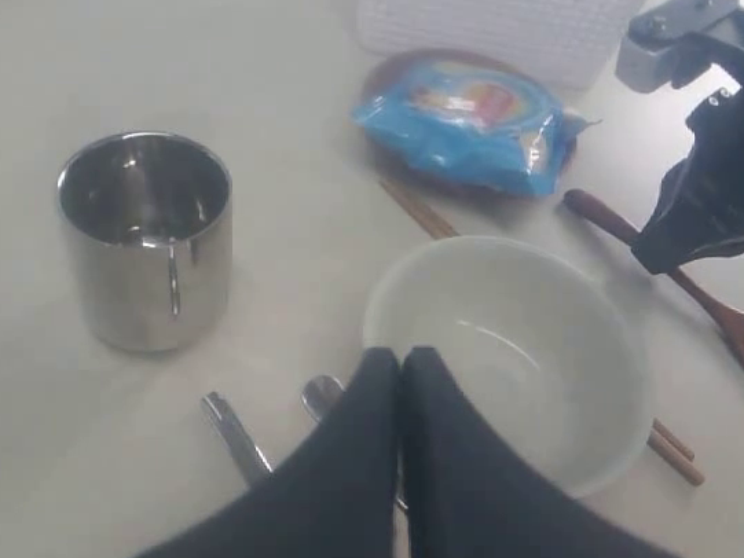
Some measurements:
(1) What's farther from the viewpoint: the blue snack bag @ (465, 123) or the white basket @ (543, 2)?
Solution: white basket
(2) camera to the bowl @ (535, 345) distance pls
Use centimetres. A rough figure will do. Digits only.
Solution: 36
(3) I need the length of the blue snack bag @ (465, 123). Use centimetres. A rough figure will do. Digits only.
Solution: 13
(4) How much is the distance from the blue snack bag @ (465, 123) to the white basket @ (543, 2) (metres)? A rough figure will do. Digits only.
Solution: 0.15
